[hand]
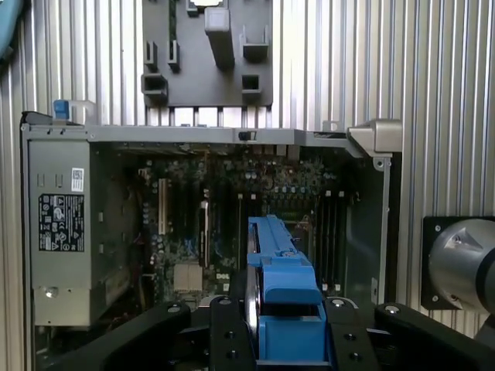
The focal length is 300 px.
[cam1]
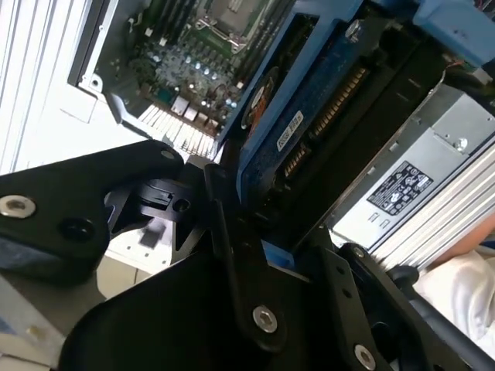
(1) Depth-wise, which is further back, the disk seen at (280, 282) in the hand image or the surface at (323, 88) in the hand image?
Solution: Of the disk seen at (280, 282) in the hand image and the surface at (323, 88) in the hand image, the camera is farther from the surface at (323, 88) in the hand image.
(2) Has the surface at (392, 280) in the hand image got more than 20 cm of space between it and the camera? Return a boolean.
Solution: True
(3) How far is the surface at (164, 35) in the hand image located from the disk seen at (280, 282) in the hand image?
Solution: The 3D distance between the surface at (164, 35) in the hand image and the disk seen at (280, 282) in the hand image comes to 48.5 cm.
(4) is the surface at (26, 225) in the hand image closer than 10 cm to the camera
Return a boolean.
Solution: False
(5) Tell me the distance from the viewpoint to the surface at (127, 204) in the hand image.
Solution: Along the camera's viewing axis, the surface at (127, 204) in the hand image is 43.6 cm out.
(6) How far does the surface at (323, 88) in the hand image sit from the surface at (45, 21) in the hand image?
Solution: The actual distance between the surface at (45, 21) in the hand image and the surface at (323, 88) in the hand image is close to 46.0 cm.
